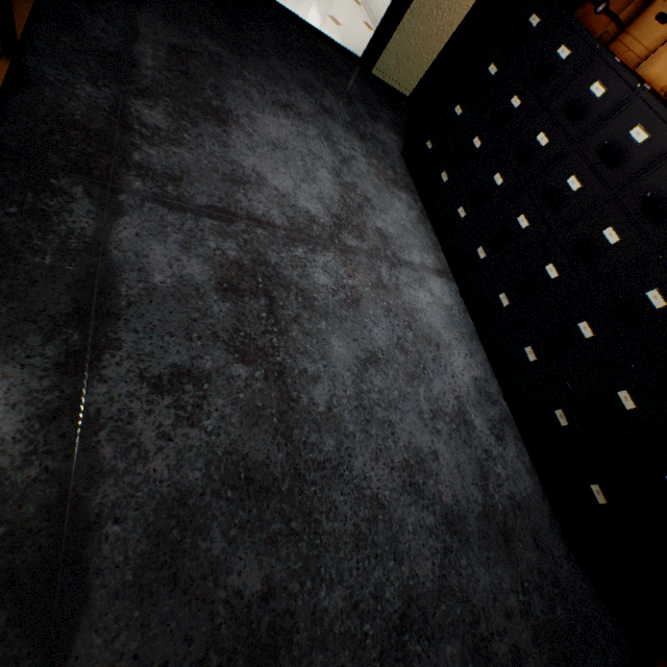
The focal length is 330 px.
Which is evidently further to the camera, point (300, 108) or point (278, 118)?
point (300, 108)

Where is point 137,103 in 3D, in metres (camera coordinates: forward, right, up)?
(1.64, -0.97, 1.13)

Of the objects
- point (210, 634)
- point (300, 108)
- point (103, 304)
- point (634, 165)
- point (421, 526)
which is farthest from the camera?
point (300, 108)

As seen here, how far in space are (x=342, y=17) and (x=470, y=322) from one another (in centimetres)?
448

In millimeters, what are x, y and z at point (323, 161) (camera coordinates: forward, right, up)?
(2338, -69, 1209)

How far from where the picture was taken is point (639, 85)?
171 cm

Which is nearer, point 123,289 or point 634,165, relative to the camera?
point 123,289

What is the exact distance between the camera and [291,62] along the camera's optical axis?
9.24 feet

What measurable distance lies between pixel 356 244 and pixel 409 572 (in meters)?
1.68

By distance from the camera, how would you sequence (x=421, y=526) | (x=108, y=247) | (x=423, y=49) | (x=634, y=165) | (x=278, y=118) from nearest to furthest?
(x=108, y=247) → (x=421, y=526) → (x=634, y=165) → (x=278, y=118) → (x=423, y=49)

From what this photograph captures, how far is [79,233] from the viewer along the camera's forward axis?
47.1 inches

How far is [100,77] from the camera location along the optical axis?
5.24 feet

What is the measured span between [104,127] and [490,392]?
96.6 inches

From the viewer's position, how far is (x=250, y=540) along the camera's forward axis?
1.03 m

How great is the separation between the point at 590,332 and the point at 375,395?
1.24 m

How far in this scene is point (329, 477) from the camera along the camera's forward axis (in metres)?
1.27

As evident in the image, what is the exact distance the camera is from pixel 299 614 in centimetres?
101

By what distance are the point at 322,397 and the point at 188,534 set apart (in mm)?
664

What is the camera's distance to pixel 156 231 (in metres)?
1.37

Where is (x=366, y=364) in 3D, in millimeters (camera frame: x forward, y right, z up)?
(1645, 162, -152)

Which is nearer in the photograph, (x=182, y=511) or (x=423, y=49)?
(x=182, y=511)

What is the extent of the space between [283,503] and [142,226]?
1.19m

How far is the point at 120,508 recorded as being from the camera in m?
0.91
